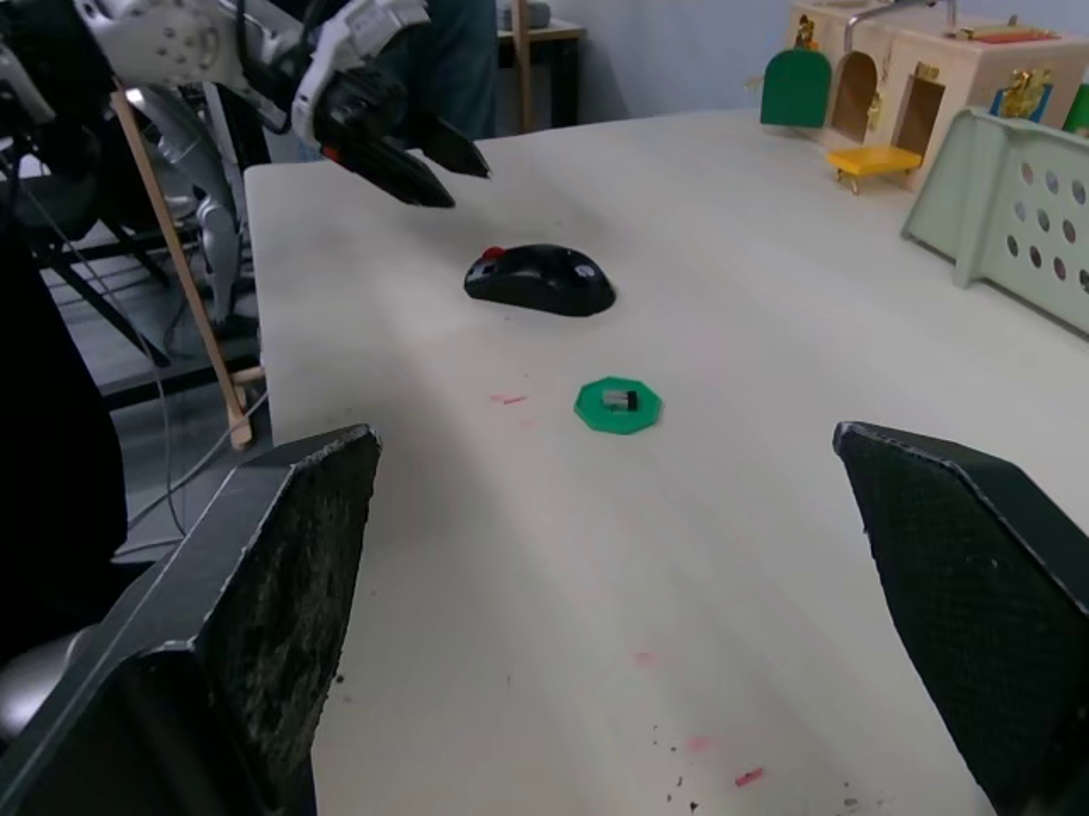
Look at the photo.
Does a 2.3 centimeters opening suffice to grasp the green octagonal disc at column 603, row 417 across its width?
no
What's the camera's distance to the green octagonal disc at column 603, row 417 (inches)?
14.2 inches
